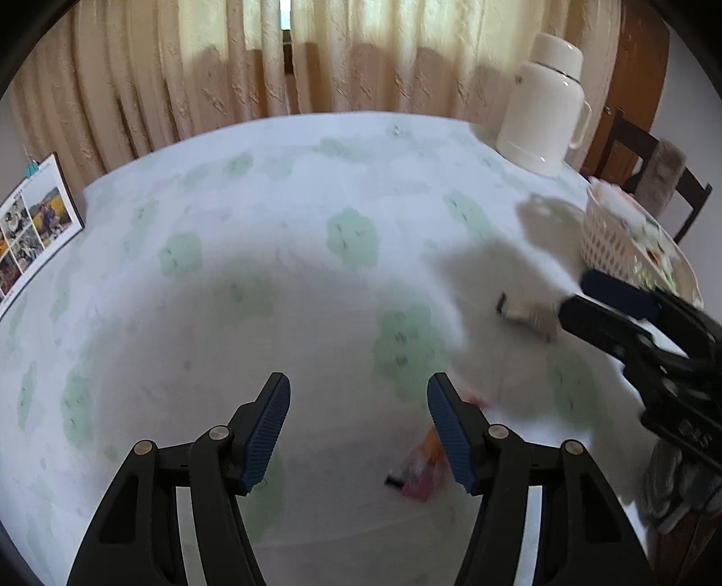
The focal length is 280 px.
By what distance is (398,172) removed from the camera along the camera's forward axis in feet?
0.945

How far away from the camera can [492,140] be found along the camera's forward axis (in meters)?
0.390

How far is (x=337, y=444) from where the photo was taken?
0.129 meters

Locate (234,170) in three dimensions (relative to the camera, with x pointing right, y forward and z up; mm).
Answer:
(-154, 290, 169)

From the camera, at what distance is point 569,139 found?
289 mm

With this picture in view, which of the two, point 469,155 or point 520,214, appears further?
point 469,155

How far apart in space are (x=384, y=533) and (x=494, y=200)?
31.7 centimetres

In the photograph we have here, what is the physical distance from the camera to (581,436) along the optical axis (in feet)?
0.406

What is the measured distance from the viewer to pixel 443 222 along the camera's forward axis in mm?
236

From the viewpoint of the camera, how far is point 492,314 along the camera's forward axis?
178 millimetres

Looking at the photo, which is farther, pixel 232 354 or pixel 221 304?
pixel 221 304

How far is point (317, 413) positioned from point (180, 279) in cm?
15.3

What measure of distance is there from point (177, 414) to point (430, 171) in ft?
1.117

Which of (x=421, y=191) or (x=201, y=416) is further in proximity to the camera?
(x=421, y=191)

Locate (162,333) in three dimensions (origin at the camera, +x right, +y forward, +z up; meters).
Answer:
(-0.139, 0.160, -0.020)

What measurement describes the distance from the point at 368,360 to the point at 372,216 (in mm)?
135

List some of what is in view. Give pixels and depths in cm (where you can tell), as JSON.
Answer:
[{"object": "table", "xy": [280, 235], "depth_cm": 21.8}, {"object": "photo calendar", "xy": [33, 230]}]

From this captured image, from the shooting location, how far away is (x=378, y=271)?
0.649ft
